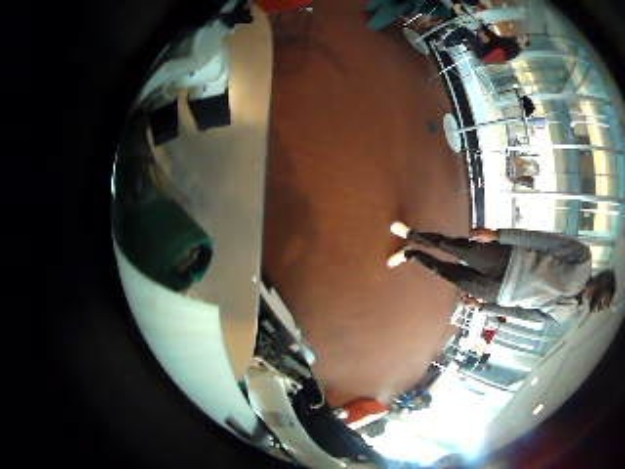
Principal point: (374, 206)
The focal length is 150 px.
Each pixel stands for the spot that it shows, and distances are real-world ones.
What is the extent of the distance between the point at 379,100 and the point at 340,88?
1.194ft

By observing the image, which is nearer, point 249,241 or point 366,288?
point 249,241

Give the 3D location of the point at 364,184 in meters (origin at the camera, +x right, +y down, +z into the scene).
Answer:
(-0.079, -0.155, 1.032)

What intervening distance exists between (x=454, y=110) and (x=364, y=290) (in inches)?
109.88

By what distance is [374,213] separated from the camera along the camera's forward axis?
1.09 m

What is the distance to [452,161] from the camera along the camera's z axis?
185.9 centimetres

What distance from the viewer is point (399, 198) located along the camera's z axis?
49.00 inches

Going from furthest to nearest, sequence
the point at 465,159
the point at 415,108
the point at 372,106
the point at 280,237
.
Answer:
the point at 465,159 → the point at 415,108 → the point at 372,106 → the point at 280,237

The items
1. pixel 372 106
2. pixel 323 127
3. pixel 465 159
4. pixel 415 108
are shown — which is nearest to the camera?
pixel 323 127

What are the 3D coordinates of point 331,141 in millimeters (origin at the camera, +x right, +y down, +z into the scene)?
(-284, -415, 870)

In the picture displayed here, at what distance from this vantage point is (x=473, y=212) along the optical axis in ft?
7.48

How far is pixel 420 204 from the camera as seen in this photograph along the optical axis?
4.692 feet

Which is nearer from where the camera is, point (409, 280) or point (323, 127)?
point (323, 127)

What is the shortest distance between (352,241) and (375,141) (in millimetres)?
766

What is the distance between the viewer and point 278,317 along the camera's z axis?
49.3 cm

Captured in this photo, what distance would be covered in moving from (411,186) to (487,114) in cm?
195.0

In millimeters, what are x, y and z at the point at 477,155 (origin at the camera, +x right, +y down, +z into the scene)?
(1595, -797, 1924)

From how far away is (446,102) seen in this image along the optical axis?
6.078 feet

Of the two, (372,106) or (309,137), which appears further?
(372,106)

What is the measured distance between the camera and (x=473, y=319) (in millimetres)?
2399

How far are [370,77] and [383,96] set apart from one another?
22.1 centimetres

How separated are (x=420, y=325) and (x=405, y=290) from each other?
93.0 centimetres

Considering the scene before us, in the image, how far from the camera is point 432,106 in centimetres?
158.8
